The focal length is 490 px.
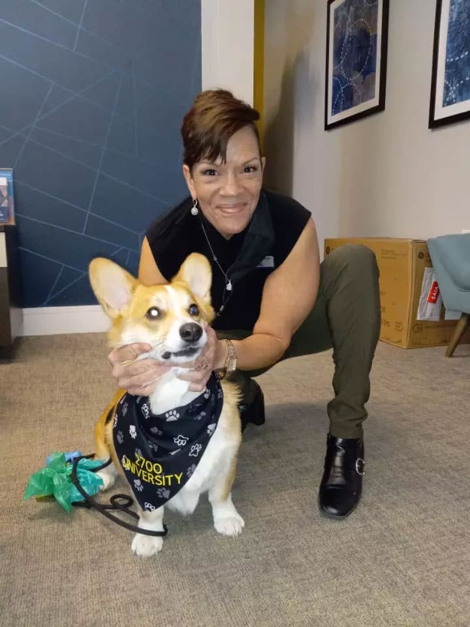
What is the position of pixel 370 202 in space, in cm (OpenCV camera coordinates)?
(93, -76, 335)

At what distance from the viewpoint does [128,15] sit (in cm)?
292

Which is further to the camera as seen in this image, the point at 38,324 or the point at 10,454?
the point at 38,324

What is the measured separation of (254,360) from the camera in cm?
117

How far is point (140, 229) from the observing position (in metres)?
3.15

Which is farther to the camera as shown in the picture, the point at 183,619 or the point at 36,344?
the point at 36,344

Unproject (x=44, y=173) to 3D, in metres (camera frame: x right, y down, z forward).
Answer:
(-1.14, -0.84, 2.95)

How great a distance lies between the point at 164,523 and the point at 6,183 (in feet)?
8.00

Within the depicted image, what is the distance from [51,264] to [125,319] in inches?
89.5

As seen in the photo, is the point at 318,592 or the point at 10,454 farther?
the point at 10,454

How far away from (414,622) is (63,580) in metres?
0.65

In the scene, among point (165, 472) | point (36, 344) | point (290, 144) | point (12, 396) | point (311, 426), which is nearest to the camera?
point (165, 472)

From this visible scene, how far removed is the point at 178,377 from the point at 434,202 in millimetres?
2295

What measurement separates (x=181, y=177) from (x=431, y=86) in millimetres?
1538

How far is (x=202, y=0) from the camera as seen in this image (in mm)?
2986

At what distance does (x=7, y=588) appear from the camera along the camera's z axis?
93 centimetres

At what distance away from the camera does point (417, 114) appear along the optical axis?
284cm

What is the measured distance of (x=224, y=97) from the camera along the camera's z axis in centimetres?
126

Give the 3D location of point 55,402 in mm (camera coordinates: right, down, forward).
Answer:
(-683, 339, 1866)

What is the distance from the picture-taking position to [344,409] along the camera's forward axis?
4.34 ft

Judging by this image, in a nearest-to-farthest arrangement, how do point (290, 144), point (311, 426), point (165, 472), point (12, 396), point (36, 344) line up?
point (165, 472) → point (311, 426) → point (12, 396) → point (36, 344) → point (290, 144)

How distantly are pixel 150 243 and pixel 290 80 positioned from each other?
3722 mm

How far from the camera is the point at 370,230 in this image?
338cm
